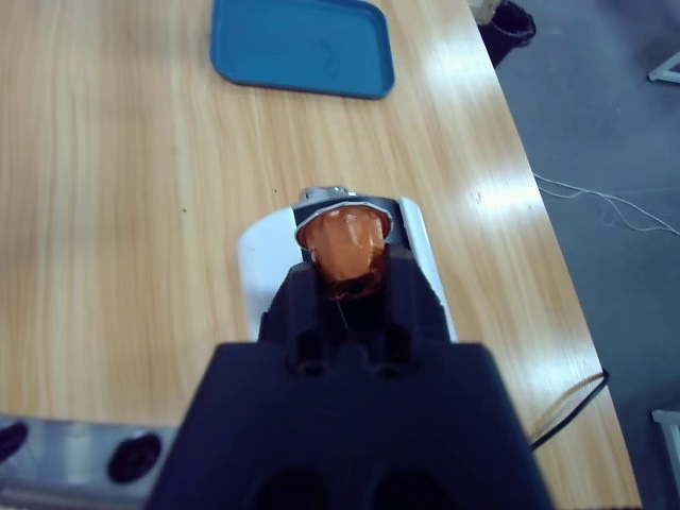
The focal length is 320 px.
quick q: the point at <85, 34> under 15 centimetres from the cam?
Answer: nope
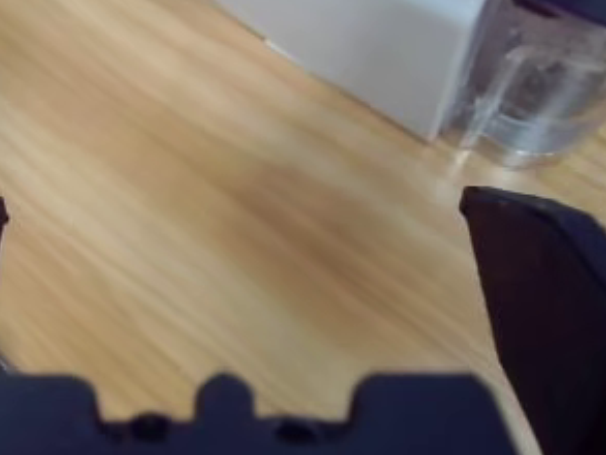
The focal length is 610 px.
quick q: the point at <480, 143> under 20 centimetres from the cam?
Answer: nope
